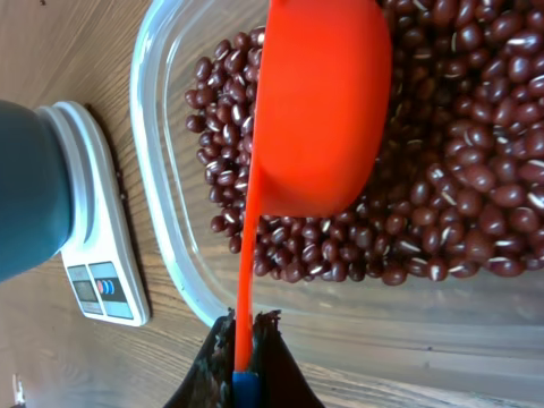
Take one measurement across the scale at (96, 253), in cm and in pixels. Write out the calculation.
Real span ≈ 21.0 cm
Edges: (61, 102), (114, 322)
Apparent span = √((114 - 61)² + (322 - 102)²) = 226 px
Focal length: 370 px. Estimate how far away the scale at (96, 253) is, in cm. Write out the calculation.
Depth = focal length · real span / apparent span = 370 · 21.0 / 226 = 34.4 cm
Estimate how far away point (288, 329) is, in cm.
20.4
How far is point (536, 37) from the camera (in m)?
0.087
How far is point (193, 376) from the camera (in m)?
0.064
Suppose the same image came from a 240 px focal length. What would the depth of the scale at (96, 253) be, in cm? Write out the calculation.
Depth = focal length · real span / apparent span = 240 · 21.0 / 226 = 22.3 cm
